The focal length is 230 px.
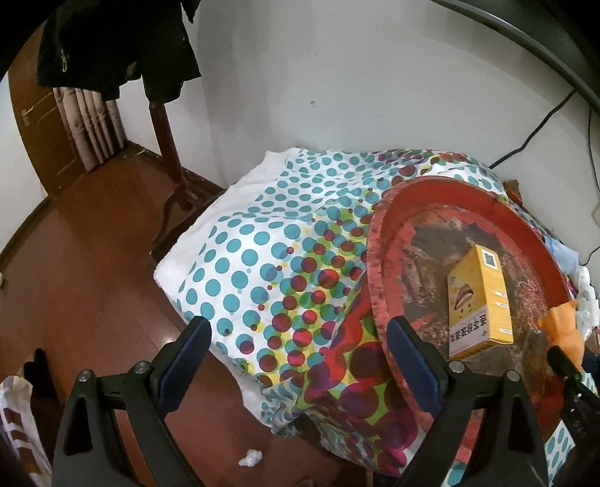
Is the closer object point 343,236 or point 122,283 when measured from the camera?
point 343,236

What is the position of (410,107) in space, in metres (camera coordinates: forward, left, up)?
(0.369, -0.231, 0.304)

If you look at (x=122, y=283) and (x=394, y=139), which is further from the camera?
(x=122, y=283)

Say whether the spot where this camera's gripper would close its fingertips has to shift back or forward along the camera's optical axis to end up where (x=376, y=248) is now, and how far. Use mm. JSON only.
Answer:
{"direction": "forward", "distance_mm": 30}

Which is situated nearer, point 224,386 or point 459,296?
point 459,296

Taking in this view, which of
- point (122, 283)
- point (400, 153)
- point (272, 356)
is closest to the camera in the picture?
point (272, 356)

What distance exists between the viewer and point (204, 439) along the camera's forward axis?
529 mm

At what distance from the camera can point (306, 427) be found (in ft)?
1.901

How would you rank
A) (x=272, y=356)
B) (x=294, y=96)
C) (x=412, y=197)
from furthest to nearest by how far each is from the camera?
1. (x=294, y=96)
2. (x=272, y=356)
3. (x=412, y=197)

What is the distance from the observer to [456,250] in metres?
0.216

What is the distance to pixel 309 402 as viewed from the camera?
160 millimetres

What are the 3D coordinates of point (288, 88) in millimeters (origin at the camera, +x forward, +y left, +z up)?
(502, 26, 440)

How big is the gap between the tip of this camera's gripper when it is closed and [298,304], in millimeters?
187

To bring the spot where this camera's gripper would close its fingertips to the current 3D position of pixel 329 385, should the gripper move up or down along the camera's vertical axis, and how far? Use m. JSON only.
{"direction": "down", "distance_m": 0.057}

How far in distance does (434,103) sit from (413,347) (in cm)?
47.6

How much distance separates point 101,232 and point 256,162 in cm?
108.2

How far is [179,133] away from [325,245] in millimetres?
1080

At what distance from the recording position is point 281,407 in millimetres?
222

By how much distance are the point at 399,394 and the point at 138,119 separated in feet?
6.678

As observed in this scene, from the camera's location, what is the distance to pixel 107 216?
108.5cm

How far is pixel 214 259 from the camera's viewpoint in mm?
330

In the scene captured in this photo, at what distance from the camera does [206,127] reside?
80.7cm

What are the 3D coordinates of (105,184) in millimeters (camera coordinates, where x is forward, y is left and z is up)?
(1296, 1541, 557)

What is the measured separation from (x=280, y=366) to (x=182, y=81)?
2.031 feet

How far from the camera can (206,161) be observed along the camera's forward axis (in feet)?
3.221

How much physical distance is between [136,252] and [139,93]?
1104mm

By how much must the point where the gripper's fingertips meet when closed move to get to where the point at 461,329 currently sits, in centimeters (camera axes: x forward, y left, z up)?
(1.2, -12.8, -2.5)
